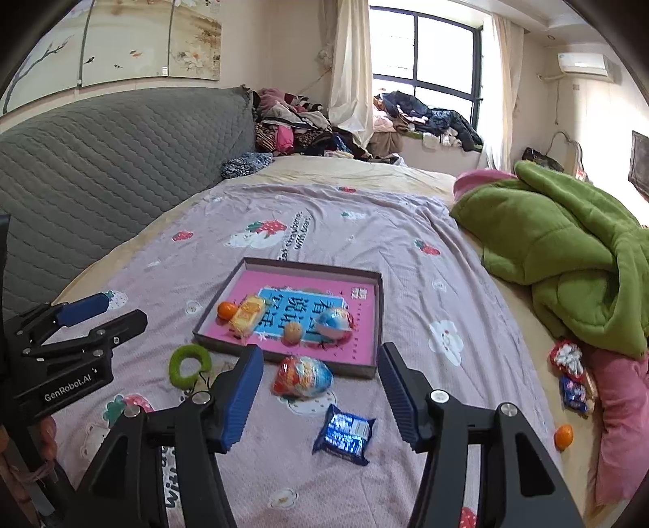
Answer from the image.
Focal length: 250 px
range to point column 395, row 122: 220.9 cm.
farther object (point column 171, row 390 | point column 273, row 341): Point column 273, row 341.
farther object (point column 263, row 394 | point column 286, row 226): Point column 286, row 226.
